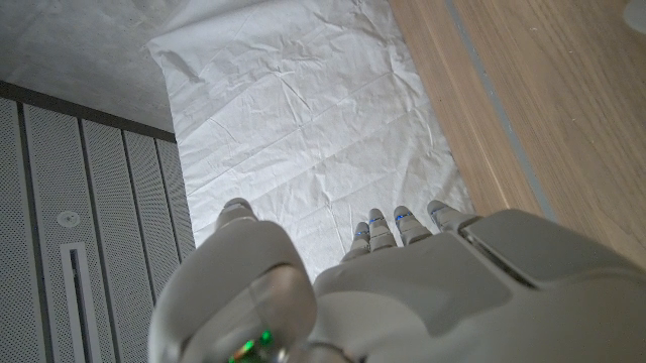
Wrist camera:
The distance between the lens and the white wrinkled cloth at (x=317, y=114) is 653 mm.
